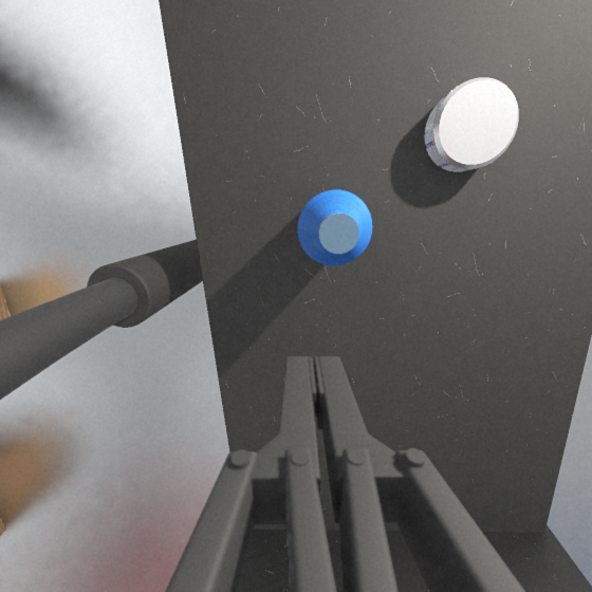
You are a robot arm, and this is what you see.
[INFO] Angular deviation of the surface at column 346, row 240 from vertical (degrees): 90 degrees
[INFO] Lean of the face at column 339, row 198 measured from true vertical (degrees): 33 degrees
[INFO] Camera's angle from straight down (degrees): 17 degrees
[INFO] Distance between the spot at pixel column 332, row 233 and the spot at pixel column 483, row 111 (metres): 0.229 m
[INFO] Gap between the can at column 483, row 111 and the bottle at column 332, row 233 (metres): 0.102 m
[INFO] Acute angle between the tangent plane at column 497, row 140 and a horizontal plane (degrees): 0 degrees
